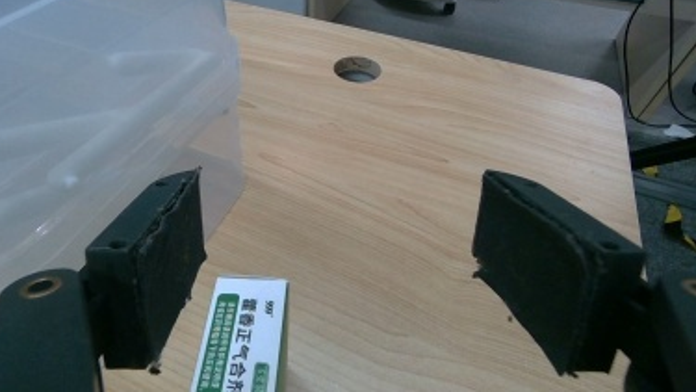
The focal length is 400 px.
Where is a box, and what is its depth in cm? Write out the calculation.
Location: (242, 357)
Endpoints: (205, 334), (286, 334)
Span in the image = 286 - 205 = 81 px
Physical span ≈ 2.8 cm
Depth = focal length · physical span / span in the image = 400 · 2.8 / 81 = 13.8 cm
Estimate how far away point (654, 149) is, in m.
1.005
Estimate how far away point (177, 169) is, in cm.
21.4
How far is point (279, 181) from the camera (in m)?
0.311
